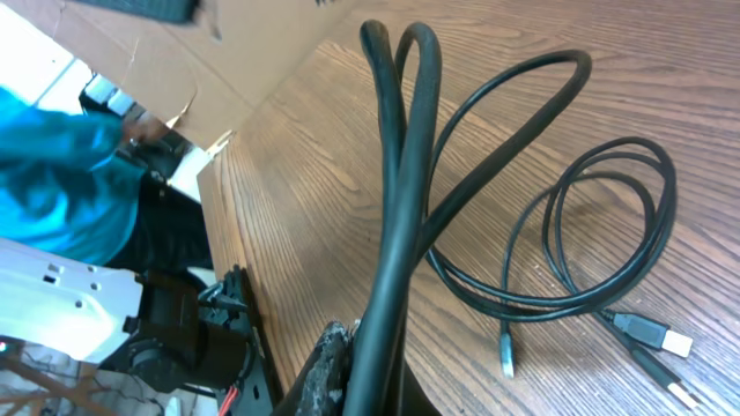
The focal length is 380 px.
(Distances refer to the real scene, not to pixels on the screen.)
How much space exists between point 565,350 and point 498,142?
8.54 inches

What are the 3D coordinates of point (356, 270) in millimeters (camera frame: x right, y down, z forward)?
(-11, 73, 427)

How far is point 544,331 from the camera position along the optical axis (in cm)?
28.5

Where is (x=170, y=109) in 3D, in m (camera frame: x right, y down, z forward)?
(-0.411, -0.204, 0.782)

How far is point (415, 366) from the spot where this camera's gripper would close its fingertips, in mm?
262

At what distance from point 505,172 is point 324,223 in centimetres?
24.1

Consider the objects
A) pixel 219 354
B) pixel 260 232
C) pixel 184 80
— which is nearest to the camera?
pixel 219 354

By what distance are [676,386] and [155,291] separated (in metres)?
0.399

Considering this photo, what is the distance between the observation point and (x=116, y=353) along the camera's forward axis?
314 millimetres

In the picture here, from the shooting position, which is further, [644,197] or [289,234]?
[289,234]

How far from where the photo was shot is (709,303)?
0.238 m

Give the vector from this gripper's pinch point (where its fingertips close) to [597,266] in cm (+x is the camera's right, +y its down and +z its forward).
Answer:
(17.7, 1.1, 19.1)

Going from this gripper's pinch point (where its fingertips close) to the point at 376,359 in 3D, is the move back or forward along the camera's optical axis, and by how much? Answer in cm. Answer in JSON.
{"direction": "back", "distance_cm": 3.1}

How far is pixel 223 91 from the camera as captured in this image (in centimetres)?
81.2

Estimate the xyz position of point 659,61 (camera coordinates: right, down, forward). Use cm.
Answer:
(26.9, -13.3, 34.1)

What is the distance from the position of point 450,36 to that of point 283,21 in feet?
1.331

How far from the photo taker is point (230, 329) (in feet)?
1.372

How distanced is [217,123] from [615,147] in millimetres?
767

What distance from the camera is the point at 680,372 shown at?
0.229m

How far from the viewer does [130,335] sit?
0.311 meters

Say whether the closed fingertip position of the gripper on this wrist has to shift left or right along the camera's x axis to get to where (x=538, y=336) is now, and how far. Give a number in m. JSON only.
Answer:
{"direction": "right", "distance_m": 0.131}

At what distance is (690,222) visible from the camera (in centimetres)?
26.5

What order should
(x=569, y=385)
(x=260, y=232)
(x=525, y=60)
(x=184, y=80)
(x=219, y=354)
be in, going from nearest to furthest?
(x=569, y=385) → (x=219, y=354) → (x=525, y=60) → (x=260, y=232) → (x=184, y=80)

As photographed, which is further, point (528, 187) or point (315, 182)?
point (315, 182)

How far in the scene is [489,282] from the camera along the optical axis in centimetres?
32.9

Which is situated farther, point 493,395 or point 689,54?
point 689,54

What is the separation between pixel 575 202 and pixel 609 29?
8.39 inches
